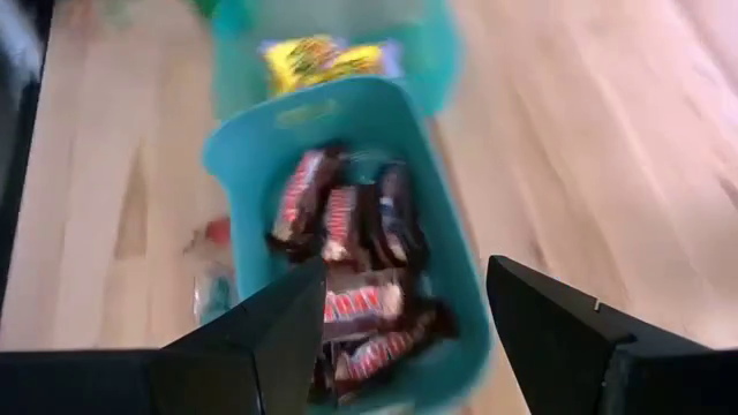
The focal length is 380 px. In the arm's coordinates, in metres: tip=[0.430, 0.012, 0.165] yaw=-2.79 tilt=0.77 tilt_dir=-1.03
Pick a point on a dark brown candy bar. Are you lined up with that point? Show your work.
Dark brown candy bar: pixel (364, 367)
Spot straight below the gripper: (432, 321)
Error right in the image ≈ -0.041 m
Error up in the image ≈ -0.028 m
Image right, in the arm's axes = (cos(yaw), sin(yaw)) = (cos(-2.79), sin(-2.79)) = (-0.939, -0.344)
Image up, in the arm's axes = (-sin(yaw), cos(yaw)) = (0.344, -0.939)
Move = error right * image right + error up * image up = -0.041 * (-0.939, -0.344) + (-0.028) * (0.344, -0.939) = (0.029, 0.040) m
Target = tip + move = (0.430, 0.012) + (0.029, 0.040) = (0.459, 0.052) m
Distance to move = sqrt(0.029^2 + 0.040^2) = 0.049 m
Lined up (within 0.02 m)? 0.049 >= 0.02, so no
